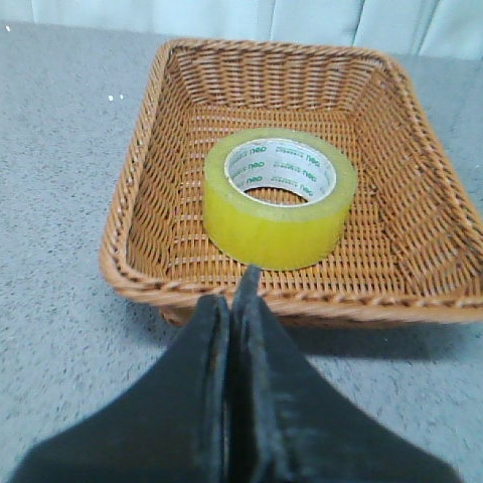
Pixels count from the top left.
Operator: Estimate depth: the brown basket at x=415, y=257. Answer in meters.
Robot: 0.364 m
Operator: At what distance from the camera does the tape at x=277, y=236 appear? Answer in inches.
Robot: 13.0 in
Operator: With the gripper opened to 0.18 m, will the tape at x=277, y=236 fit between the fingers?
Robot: yes
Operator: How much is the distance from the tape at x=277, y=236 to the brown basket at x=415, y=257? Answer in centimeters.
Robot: 11.1 cm
